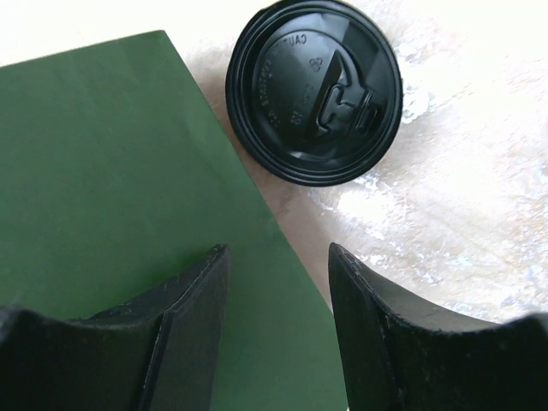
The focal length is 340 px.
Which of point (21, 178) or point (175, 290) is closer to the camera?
point (175, 290)

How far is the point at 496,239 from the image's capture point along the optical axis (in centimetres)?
21.2

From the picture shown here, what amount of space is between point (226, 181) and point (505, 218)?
172 mm

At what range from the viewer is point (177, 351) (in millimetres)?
77

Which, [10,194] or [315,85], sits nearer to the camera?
[10,194]

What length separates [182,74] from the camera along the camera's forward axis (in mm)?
159

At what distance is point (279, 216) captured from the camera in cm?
23.1

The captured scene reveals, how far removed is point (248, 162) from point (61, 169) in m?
0.113

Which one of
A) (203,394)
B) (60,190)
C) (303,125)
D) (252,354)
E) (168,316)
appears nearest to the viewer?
(168,316)

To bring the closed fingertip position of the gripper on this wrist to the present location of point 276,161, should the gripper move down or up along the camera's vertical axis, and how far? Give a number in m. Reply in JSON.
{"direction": "up", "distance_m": 0.047}

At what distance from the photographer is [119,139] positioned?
139 millimetres

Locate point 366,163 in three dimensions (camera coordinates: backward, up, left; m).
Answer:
(-0.176, 0.025, -0.045)

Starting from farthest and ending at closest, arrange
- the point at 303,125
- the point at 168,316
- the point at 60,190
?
the point at 303,125 → the point at 60,190 → the point at 168,316

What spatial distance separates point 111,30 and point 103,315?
0.198m

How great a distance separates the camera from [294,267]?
6.85 inches

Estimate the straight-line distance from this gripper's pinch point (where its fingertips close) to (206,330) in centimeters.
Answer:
5.3

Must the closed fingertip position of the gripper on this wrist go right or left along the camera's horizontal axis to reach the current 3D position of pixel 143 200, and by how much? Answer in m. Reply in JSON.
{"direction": "left", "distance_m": 0.056}

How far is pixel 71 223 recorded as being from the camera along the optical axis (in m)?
0.128

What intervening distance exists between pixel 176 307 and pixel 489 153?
0.634ft

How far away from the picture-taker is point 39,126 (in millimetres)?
125

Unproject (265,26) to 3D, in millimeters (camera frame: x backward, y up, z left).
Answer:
(-164, 91, 8)

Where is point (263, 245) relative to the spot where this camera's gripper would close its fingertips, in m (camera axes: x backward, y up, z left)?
(-0.017, 0.001, 0.007)

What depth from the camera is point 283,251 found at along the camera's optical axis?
0.171m

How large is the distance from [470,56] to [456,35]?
0.52 inches

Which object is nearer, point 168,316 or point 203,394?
point 168,316

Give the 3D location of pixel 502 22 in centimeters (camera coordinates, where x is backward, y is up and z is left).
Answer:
(-16.9, 9.6, -11.3)

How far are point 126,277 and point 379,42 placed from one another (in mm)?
152
